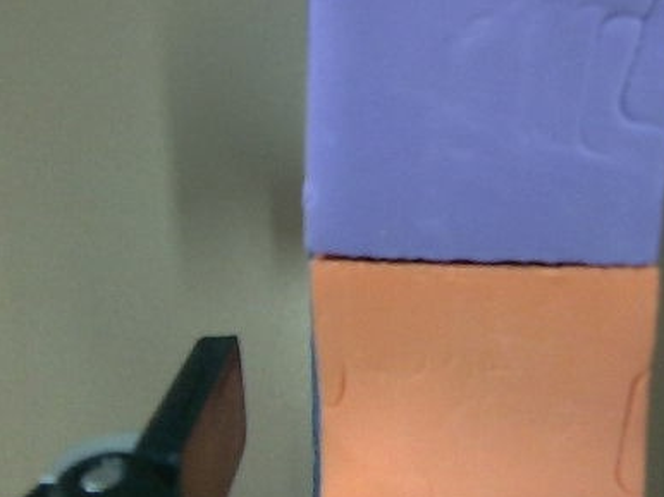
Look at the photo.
**whats the distance to the orange block seen at [485, 386] from the gripper fingers
Round it. Answer in a sentence.**
The gap between the jaw tips and the orange block seen at [485, 386] is about 3 cm.

**Quick one: gripper-relative move to the purple block seen at [498, 36], all three components? Round it. Answer in a sentence.**
To touch the purple block seen at [498, 36], the robot must shift its gripper 0 cm right, 6 cm up and 2 cm back.

